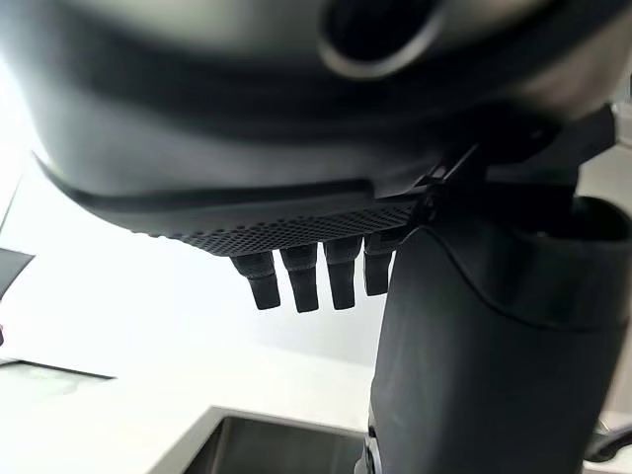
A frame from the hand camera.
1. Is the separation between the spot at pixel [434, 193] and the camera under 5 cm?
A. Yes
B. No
B.
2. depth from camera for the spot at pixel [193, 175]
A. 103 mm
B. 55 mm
B.
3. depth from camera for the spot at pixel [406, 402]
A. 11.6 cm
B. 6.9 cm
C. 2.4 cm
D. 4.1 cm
B.
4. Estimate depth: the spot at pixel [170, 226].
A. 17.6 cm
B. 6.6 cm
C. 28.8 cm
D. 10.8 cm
B.
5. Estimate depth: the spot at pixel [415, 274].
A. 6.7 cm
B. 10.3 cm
A.
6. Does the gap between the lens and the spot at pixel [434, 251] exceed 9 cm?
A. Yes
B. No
B.
